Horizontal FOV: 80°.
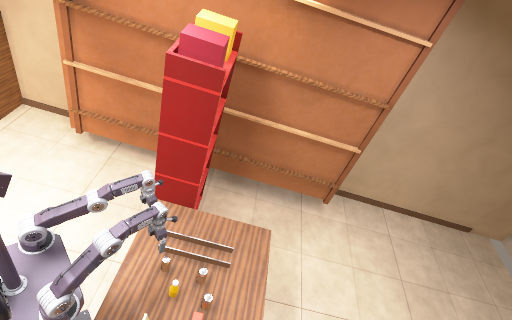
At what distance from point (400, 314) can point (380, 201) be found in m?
1.515

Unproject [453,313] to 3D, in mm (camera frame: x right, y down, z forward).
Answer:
(2152, 1673, 3355)

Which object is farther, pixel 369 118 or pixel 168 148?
pixel 369 118

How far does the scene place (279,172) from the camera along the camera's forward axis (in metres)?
3.533

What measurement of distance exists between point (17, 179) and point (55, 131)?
2.640 feet

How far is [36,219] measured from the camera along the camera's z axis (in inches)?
54.56

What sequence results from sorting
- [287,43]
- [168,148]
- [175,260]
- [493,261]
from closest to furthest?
1. [175,260]
2. [168,148]
3. [287,43]
4. [493,261]

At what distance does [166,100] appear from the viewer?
1.941m

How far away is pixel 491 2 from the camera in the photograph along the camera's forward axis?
2626mm

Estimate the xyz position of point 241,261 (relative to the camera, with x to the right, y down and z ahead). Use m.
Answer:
(-0.103, 0.720, 2.184)

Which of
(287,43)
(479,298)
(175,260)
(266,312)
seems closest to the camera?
(175,260)

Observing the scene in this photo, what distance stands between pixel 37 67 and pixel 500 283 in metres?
6.182

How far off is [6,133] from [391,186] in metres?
4.683

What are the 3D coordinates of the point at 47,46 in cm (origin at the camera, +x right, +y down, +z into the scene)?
(-226.9, -123.5, 335.1)

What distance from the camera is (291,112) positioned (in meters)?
3.014

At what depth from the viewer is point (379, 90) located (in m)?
2.768

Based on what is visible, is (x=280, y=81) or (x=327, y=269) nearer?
(x=280, y=81)

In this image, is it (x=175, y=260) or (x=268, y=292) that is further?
(x=268, y=292)

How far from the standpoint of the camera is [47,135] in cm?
360.5

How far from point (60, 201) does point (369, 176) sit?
3.545m

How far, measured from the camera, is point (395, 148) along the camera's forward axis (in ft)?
12.076

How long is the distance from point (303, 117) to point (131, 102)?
1.755 meters

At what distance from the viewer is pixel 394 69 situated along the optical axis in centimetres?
263.3
